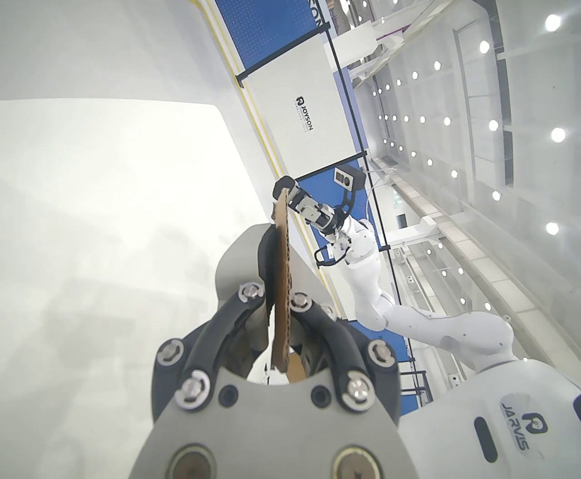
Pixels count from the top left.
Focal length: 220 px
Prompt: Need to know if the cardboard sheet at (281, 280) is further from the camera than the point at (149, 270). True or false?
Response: false

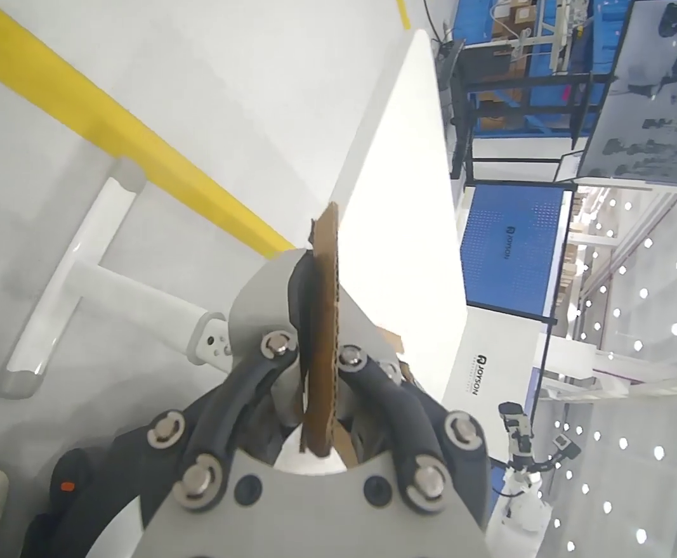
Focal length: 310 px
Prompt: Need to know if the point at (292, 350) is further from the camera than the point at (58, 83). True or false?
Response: false

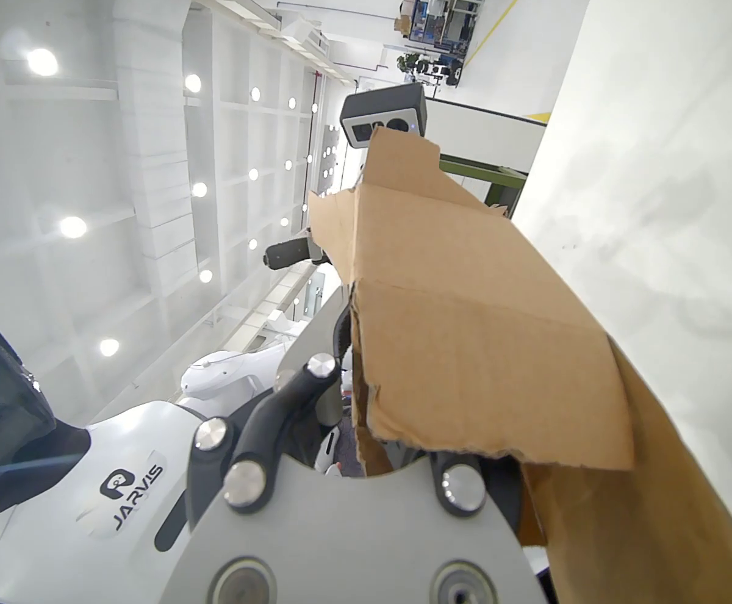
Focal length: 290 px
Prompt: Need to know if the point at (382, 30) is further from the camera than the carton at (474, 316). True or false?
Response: true

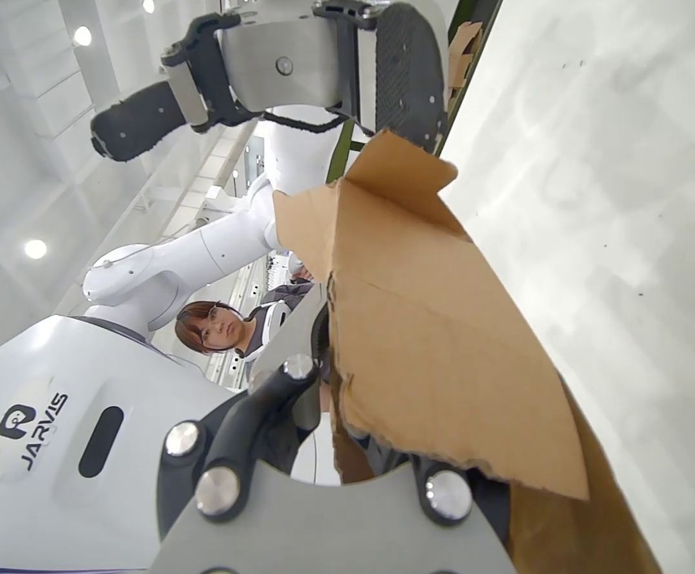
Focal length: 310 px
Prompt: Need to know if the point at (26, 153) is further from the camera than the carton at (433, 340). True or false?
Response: true

